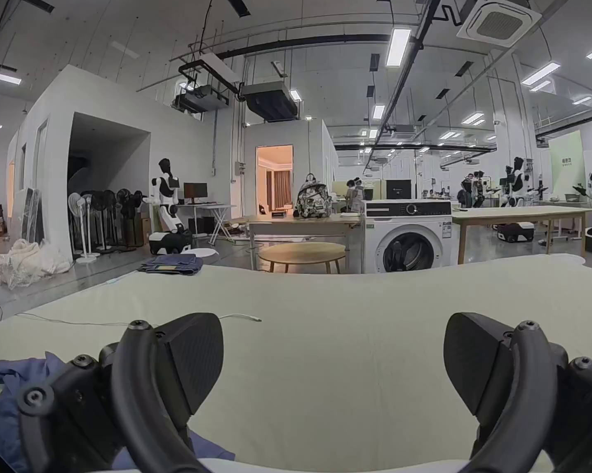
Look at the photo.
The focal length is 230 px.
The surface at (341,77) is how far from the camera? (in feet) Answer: 22.0 ft
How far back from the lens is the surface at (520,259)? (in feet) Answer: 2.5 ft
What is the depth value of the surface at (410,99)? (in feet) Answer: 24.1 ft
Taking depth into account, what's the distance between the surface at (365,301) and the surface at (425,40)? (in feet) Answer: 22.7 ft
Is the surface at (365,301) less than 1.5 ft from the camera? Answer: no
